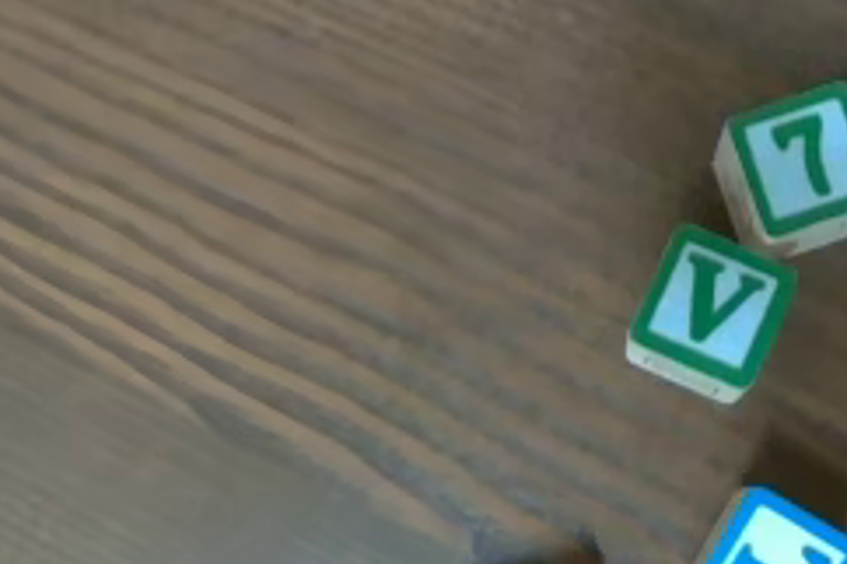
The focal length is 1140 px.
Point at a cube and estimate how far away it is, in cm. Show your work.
Location: (792, 159)
Edges: (775, 102), (823, 245)
Size in pixels = sqrt((823 - 775)^2 + (245 - 102)^2) = 151 px
Real size ≈ 3.4 cm
Depth = focal length * real size / size in pixels = 1140 * 3.4 / 151 = 25.7 cm
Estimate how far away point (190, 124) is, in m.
0.299
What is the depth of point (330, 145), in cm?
29.6
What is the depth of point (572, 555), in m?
0.286
